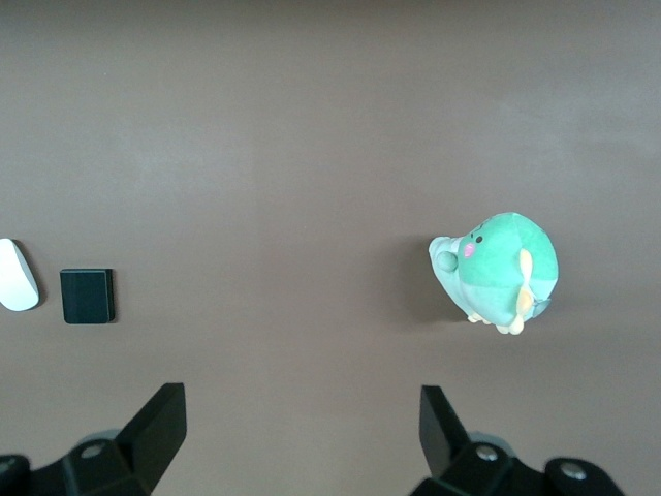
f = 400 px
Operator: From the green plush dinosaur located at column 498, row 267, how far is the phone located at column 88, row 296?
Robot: About 58.1cm.
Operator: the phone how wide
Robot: About 7.8cm.
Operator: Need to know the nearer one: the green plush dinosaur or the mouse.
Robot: The green plush dinosaur.
